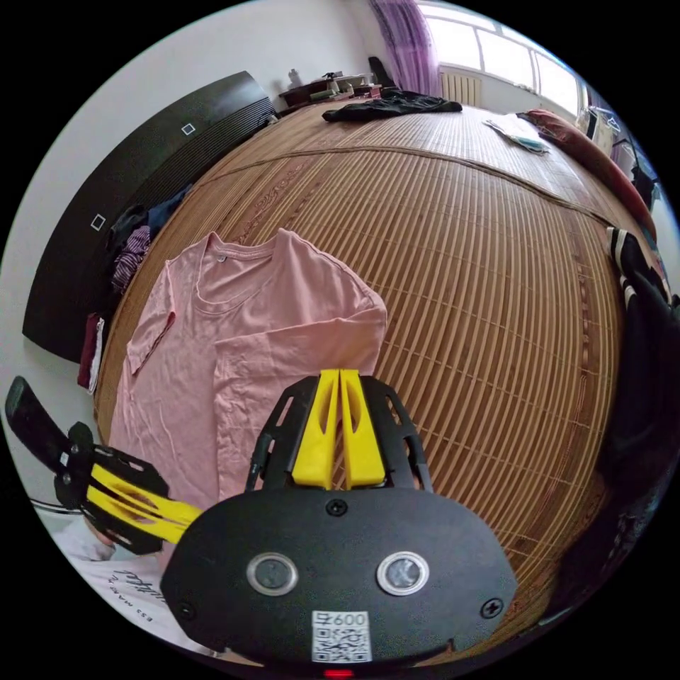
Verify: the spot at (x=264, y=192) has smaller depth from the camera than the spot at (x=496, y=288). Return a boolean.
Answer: false
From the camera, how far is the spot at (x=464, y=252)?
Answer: 21.5 cm
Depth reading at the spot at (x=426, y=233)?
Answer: 23.5 cm
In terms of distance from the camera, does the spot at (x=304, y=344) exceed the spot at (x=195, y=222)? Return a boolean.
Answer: false
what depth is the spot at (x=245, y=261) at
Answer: 30.9 cm
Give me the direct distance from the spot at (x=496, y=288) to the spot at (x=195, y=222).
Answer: 78.5 cm
